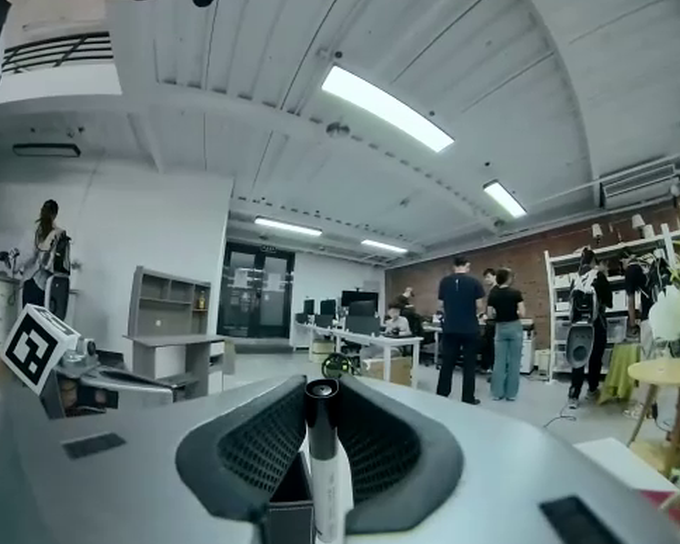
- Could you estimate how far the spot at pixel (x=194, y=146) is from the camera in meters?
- approximately 2.01 metres
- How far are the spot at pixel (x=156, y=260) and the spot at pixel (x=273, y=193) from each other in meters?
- approximately 1.99 metres
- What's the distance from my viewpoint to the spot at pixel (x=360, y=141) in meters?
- approximately 2.18 metres
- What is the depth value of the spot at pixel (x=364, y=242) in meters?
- approximately 4.60 metres
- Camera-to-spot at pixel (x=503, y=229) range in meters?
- approximately 3.84 metres
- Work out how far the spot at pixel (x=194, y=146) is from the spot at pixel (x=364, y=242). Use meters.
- approximately 3.56 metres
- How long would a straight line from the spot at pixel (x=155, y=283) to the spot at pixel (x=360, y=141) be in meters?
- approximately 2.60 metres
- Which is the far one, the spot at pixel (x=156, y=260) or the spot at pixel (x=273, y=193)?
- the spot at pixel (x=273, y=193)
